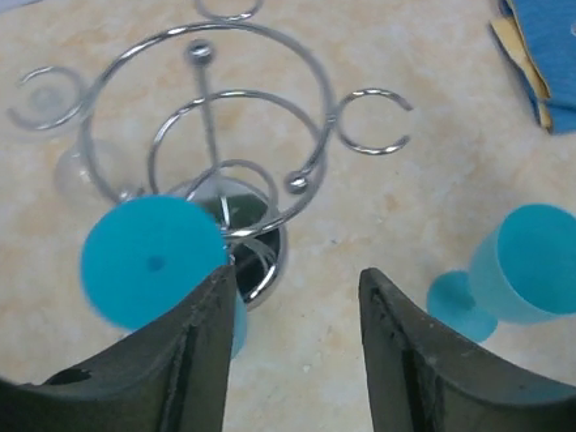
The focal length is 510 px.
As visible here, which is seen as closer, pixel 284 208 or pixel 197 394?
pixel 197 394

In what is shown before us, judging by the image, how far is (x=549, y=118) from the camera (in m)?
0.590

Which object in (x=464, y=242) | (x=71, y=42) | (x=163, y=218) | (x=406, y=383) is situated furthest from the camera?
(x=71, y=42)

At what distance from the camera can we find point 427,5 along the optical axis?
26.17 inches

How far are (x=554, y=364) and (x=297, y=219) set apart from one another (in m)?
0.294

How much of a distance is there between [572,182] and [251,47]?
409mm

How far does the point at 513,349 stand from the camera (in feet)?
1.641

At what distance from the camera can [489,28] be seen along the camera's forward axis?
0.657 meters

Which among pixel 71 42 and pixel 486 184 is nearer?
pixel 486 184

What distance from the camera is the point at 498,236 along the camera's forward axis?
0.364 m

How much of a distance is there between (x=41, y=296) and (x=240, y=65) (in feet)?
1.101

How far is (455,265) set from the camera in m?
0.529

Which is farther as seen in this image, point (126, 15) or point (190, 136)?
point (126, 15)

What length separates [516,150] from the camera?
588 millimetres

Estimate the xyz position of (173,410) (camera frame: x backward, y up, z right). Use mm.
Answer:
(-77, -29, -17)

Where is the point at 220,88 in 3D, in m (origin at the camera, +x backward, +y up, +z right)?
(-0.595, 0.149, -0.079)

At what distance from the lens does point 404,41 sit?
639 mm

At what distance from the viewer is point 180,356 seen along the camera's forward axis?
3.37 inches

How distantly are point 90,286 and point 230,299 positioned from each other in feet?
0.489

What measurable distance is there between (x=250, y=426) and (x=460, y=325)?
225mm

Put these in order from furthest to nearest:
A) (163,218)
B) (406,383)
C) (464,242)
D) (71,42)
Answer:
(71,42) → (464,242) → (163,218) → (406,383)

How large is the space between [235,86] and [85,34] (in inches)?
7.68

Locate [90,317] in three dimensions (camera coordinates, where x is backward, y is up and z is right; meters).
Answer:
(-0.486, -0.097, -0.187)
